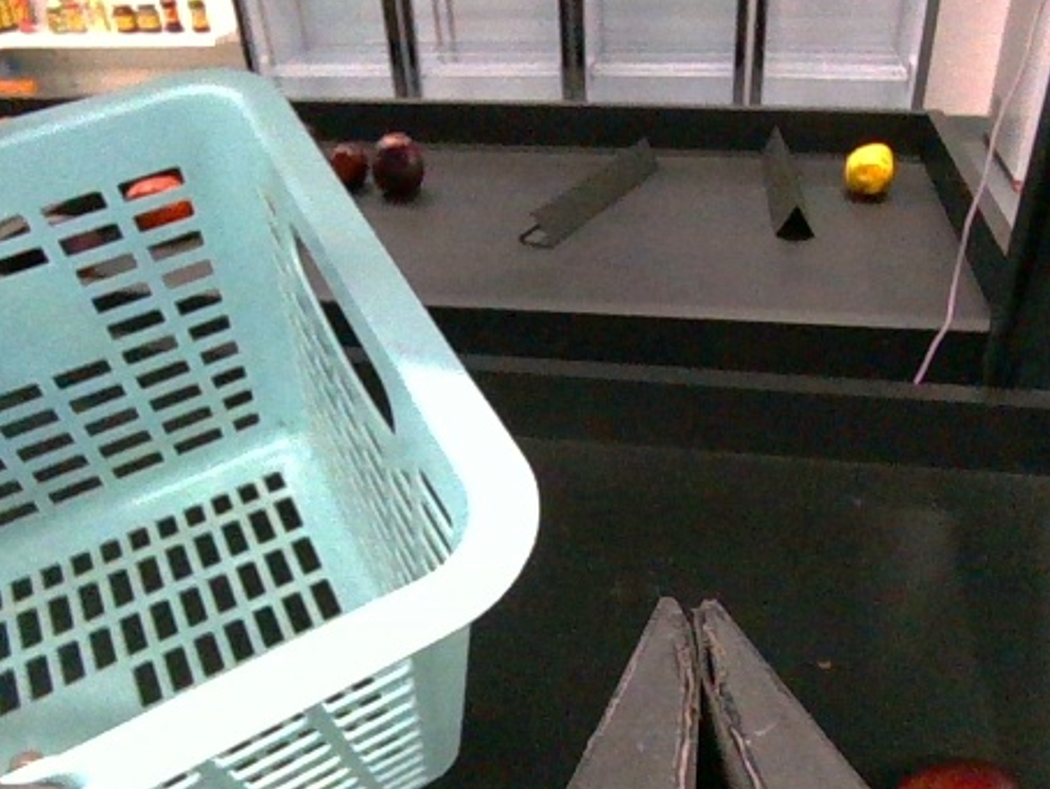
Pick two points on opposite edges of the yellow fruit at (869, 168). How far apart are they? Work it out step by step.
Real size ~ 7.8 cm
Endpoints: (869, 144), (869, 202)
Apparent size = 202 - 144 = 58 px
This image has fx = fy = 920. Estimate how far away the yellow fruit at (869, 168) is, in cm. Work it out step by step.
Distance = focal length * real size / apparent size = 920 * 7.8 / 58 = 123.7 cm
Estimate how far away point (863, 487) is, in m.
0.764
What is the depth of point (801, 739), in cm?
7.5
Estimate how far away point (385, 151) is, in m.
1.288
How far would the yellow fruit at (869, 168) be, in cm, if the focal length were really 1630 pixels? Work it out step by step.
Distance = focal length * real size / apparent size = 1630 * 7.8 / 58 = 219.2 cm
